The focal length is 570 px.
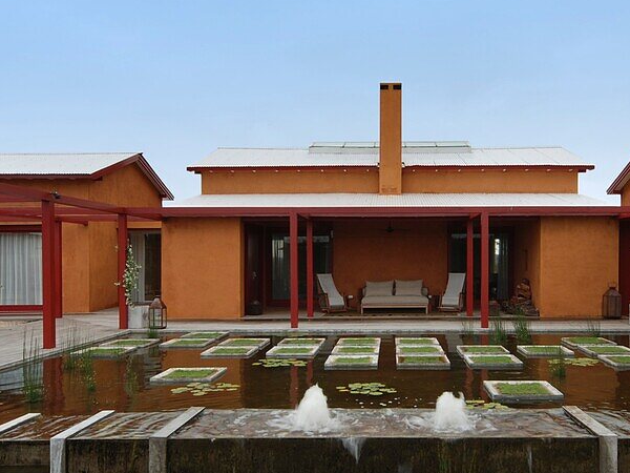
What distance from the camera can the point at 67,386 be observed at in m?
6.66

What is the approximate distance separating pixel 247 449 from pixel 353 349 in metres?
4.83

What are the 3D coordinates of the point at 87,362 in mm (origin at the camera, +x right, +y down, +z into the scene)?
(-2597, 1469, 7055)

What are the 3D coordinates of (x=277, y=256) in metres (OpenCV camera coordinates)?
(-0.86, 0.52, 14.50)

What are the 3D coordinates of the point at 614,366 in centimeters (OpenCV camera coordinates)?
(378, 164, 672)

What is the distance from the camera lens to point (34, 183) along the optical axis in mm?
14607

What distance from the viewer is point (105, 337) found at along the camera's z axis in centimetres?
996

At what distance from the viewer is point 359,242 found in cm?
1376

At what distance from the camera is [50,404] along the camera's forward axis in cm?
586

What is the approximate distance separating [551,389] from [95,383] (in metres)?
4.94

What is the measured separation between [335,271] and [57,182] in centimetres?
694

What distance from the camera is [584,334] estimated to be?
918 centimetres

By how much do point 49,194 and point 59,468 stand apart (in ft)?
20.2

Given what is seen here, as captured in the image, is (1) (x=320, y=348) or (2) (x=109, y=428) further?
(1) (x=320, y=348)

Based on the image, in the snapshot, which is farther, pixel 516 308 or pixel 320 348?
pixel 516 308

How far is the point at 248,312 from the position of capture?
1295 centimetres

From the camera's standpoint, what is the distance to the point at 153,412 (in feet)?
16.6

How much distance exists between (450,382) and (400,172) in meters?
8.59

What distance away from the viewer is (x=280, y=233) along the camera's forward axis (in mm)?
14401

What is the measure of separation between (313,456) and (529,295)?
32.3ft

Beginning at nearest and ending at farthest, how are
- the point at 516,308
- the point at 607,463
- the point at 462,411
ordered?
the point at 607,463
the point at 462,411
the point at 516,308

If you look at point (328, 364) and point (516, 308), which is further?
point (516, 308)

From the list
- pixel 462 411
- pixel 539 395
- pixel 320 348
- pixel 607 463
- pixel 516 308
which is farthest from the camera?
pixel 516 308
